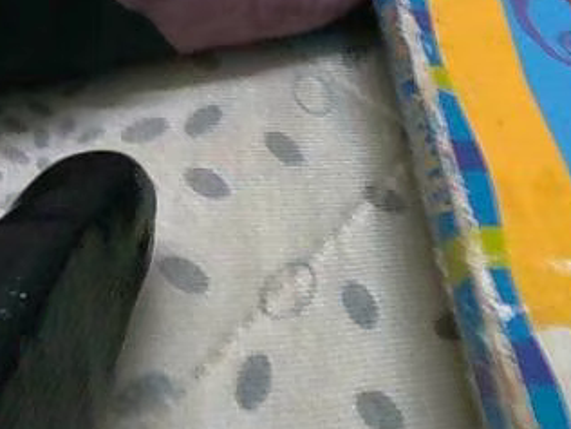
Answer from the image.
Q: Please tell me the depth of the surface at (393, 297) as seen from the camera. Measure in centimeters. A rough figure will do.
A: 12 cm
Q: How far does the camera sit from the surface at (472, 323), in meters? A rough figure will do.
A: 0.09 m
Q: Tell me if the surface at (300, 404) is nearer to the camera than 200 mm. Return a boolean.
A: true
